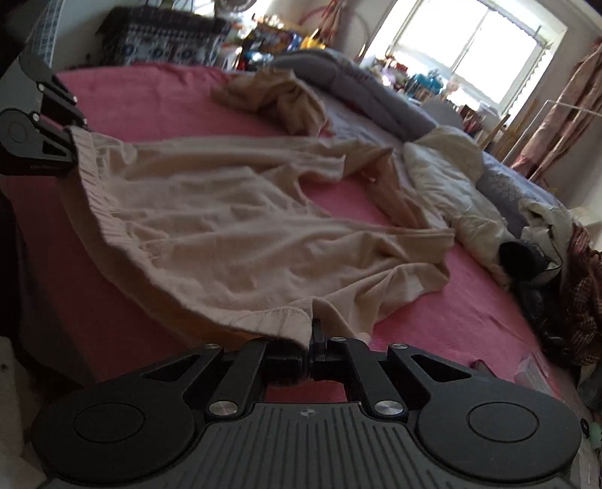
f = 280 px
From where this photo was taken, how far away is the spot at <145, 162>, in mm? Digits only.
198
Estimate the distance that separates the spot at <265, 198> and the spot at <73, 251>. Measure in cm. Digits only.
16.5
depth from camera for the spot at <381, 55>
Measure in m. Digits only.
2.306
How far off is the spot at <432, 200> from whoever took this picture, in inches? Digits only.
22.8
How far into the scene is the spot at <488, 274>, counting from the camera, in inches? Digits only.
21.3
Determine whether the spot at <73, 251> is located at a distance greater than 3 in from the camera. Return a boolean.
true
